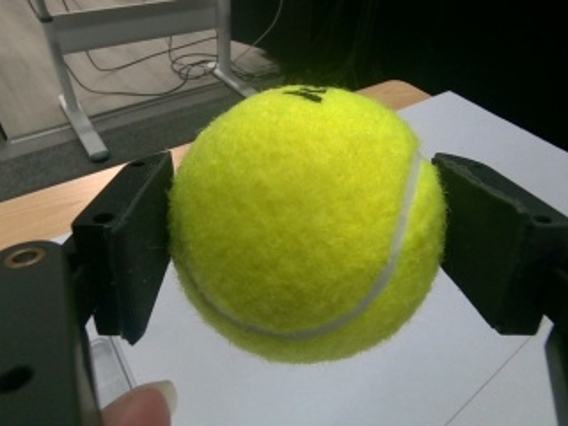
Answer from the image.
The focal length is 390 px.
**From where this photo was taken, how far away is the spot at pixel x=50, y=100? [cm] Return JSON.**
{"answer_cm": 182.3}

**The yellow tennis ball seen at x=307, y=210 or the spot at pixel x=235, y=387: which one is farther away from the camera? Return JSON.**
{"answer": "spot at pixel x=235, y=387"}

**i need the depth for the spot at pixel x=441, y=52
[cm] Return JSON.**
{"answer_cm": 140.5}

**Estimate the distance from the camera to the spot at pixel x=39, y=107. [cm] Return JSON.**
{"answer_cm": 176.9}

